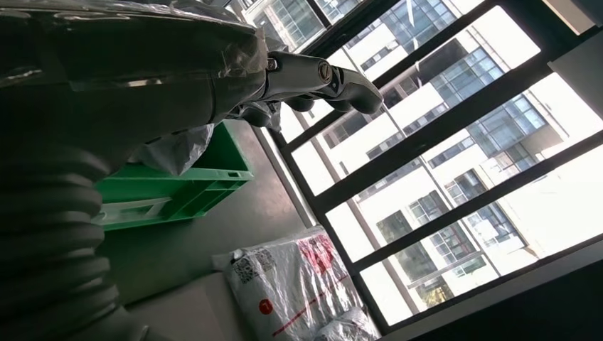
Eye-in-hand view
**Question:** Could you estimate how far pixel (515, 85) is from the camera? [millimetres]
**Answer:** approx. 2286mm

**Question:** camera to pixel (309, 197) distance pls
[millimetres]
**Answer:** approx. 2957mm

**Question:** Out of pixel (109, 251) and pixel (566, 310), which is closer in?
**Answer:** pixel (566, 310)

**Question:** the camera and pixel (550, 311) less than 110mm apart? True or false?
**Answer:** false

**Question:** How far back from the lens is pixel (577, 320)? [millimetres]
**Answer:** approx. 233mm

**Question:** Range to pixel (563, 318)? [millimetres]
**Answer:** approx. 236mm

